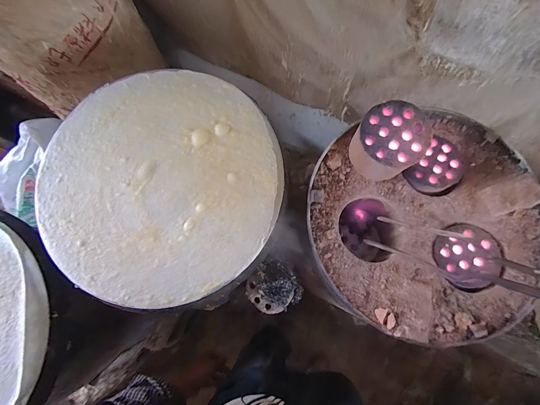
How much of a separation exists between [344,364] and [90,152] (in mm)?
1134

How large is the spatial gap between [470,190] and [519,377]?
39.19 inches

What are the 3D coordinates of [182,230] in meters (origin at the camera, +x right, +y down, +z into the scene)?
(-0.133, 0.042, 0.442)

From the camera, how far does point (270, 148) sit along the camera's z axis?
473mm

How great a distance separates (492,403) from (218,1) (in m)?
1.564

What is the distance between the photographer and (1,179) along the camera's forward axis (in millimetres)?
855

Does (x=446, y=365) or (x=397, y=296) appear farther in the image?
(x=446, y=365)

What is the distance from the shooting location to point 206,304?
1.456 ft

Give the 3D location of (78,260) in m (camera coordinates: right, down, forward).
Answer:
(-0.283, 0.086, 0.429)

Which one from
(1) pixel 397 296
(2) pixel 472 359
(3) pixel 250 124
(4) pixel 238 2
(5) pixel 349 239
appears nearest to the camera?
(1) pixel 397 296

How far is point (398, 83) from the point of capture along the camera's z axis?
2.220ft

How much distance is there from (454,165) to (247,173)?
35.1 cm

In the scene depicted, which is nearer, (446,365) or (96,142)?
(96,142)

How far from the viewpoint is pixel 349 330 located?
3.788ft

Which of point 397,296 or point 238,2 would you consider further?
point 238,2

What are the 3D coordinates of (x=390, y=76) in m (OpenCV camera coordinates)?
(0.282, -0.295, 0.679)

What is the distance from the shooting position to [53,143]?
0.476 metres

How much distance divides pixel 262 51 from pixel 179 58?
1.253 feet

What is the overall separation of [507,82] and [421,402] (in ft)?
3.769

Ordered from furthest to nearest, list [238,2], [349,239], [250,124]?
[238,2], [349,239], [250,124]

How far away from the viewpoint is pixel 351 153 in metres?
0.505

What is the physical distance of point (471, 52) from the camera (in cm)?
54.2

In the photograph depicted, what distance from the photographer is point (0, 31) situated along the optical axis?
0.546 m
